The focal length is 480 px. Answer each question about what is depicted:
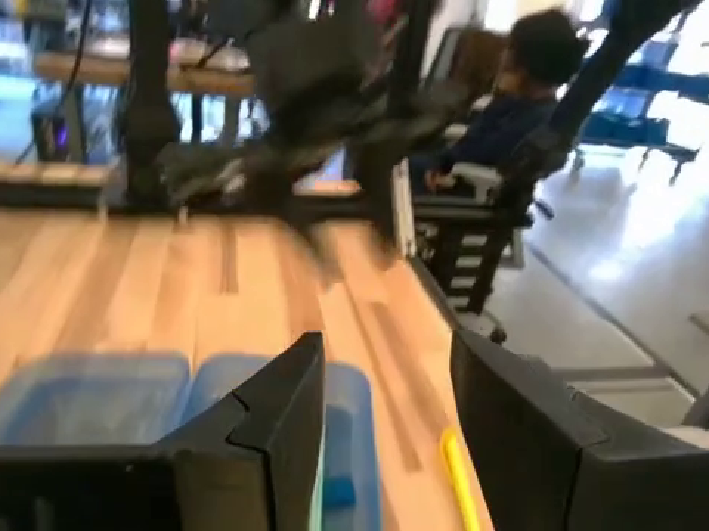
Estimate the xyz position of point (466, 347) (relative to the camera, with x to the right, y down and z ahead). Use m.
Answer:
(0.022, 0.016, 0.096)

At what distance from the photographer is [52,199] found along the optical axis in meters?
0.660

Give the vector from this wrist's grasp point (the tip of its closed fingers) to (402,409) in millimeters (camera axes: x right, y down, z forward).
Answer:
(35, 108, 316)

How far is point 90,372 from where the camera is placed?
0.404 meters

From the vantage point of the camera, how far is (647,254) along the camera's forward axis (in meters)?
3.041

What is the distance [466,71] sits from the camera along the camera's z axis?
2625 mm

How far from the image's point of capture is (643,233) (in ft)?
11.022

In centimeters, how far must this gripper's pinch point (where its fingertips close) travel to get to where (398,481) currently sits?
28.8

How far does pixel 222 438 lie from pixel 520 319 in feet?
7.385

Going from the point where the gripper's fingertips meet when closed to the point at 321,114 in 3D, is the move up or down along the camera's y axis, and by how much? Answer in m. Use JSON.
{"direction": "up", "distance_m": 0.109}

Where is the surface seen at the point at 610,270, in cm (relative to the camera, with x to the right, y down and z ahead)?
(145.8, 3.0, 274.5)

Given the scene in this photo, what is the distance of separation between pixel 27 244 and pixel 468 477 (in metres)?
0.567

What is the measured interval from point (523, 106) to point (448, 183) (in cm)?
34.9

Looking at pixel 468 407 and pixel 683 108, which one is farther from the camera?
pixel 683 108

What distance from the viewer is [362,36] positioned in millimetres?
242

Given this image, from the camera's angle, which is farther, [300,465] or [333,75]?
[333,75]

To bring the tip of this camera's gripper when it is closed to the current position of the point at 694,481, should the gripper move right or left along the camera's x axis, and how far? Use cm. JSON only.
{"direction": "right", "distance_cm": 2.2}

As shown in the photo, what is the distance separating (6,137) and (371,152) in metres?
3.392

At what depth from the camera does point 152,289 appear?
0.531 m

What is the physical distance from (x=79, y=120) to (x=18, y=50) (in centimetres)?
215.0

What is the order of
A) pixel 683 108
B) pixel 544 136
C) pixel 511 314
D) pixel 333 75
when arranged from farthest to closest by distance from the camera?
pixel 683 108, pixel 511 314, pixel 544 136, pixel 333 75

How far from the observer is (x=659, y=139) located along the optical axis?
4040 mm

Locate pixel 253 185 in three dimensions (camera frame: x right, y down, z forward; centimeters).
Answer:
(-5.8, -4.6, 27.2)

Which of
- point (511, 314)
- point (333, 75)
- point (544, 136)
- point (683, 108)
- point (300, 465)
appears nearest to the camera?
point (300, 465)

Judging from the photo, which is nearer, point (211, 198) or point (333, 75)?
point (333, 75)

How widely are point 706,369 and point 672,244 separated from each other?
5.027 feet

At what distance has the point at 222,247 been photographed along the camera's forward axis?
643 millimetres
